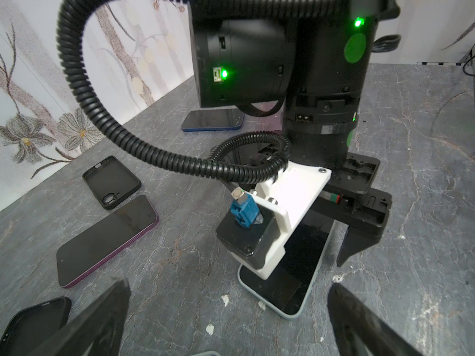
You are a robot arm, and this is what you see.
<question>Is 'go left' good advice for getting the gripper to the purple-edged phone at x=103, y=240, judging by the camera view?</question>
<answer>yes</answer>
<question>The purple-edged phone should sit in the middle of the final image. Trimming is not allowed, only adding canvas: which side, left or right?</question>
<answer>left</answer>
